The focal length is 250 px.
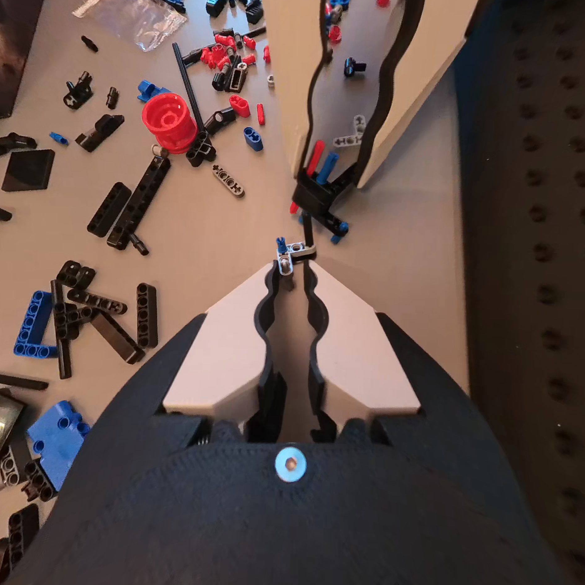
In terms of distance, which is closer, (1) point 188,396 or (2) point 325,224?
(1) point 188,396

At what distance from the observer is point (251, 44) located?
0.192 m

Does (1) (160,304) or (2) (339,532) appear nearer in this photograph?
(2) (339,532)

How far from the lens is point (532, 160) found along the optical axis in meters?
0.136

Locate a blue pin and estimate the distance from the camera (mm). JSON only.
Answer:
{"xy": [281, 244], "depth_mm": 147}

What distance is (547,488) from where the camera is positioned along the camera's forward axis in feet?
0.343

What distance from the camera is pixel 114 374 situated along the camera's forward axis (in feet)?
0.488

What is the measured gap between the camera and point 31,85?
206 mm

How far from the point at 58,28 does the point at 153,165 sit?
0.187 metres

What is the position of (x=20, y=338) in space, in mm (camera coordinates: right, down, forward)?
(-163, 27, 150)

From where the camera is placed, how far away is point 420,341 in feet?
0.457

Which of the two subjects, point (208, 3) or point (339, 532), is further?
point (208, 3)

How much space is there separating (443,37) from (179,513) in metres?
0.158

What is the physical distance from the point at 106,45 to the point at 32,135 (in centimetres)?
9.8

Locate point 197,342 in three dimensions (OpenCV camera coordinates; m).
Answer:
(-0.031, 0.016, 0.082)

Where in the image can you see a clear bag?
(139,17)

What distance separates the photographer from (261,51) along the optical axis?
7.68 inches

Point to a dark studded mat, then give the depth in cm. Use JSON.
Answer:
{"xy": [527, 217], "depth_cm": 13.0}

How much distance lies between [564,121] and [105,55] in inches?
12.99

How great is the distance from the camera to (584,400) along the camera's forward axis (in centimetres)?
10.9

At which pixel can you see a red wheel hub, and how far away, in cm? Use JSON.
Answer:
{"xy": [167, 124], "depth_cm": 17.3}
